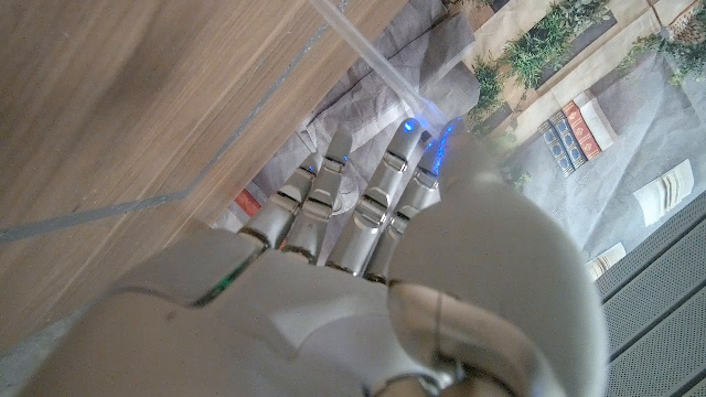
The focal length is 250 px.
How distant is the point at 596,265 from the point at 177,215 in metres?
0.98

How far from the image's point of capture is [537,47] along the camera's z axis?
56.3 cm

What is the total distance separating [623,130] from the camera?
591mm

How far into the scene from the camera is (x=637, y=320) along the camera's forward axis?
1110 millimetres

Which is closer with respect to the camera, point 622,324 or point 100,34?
point 100,34

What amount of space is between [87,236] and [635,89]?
101.4 cm

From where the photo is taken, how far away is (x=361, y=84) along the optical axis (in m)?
0.58

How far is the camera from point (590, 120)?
58.9cm

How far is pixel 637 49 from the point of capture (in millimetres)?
556

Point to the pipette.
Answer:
(370, 49)

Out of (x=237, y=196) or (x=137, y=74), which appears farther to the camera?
(x=237, y=196)

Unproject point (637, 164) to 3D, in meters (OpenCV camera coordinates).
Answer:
(0.687, -0.096, 0.606)

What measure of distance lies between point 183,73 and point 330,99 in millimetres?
420

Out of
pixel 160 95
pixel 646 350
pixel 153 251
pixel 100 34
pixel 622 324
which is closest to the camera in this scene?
pixel 100 34

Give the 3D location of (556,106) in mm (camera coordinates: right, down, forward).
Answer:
(472, -221, 585)

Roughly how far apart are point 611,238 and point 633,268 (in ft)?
3.19

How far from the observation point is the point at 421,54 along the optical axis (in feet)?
1.93

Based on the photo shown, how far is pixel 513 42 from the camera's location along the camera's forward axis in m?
0.56
